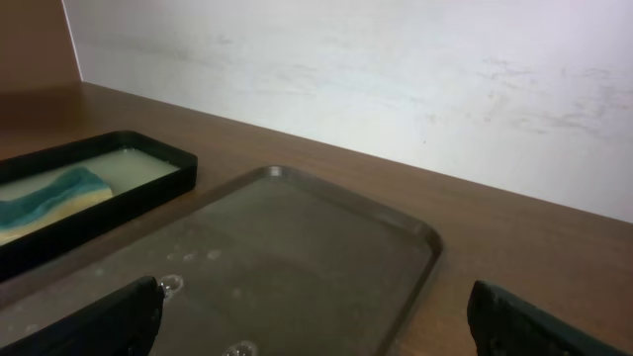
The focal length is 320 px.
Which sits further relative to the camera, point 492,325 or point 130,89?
point 130,89

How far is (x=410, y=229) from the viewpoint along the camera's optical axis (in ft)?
1.422

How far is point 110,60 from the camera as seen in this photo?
892 millimetres

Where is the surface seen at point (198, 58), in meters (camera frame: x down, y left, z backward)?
(-0.279, 0.272, -0.754)

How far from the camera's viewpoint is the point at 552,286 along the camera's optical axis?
1.181 ft

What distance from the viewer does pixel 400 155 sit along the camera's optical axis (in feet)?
2.056

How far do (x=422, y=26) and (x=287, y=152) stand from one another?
0.323m

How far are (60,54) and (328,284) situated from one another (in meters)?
1.042

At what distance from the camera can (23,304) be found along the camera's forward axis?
27.8 centimetres

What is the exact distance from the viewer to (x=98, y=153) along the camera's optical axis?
51.8cm

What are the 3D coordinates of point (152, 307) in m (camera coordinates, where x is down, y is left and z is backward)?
(0.037, 0.046, -0.090)

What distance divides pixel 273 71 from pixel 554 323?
679 millimetres

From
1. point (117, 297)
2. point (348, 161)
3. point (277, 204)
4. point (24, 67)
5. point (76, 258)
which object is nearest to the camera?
point (117, 297)

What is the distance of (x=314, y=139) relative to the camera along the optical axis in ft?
2.279

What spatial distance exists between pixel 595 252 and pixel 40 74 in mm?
1277

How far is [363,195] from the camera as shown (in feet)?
1.652

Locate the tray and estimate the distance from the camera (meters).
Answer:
(316,337), 0.279 meters

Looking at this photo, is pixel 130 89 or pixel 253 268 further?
pixel 130 89
